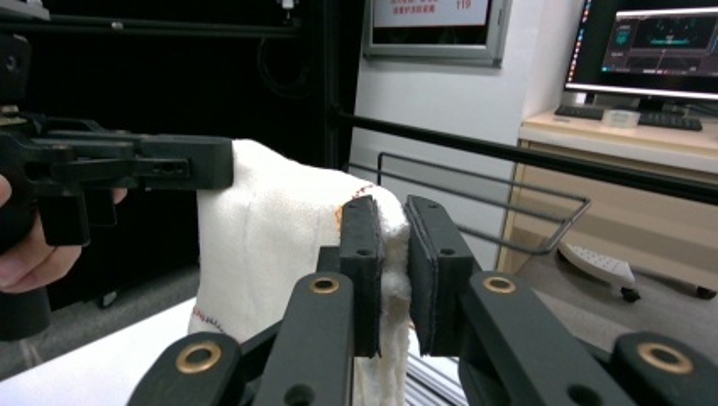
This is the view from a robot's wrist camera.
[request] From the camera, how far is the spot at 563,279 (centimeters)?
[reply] Around 167.7 centimeters
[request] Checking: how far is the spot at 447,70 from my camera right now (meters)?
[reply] Around 1.421 meters
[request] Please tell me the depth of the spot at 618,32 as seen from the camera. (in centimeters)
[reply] Around 136.7 centimeters
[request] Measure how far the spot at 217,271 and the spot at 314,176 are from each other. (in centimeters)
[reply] Around 7.7 centimeters
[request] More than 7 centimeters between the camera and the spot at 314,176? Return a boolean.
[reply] True
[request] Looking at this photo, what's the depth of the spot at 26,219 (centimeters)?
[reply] Around 17.1 centimeters
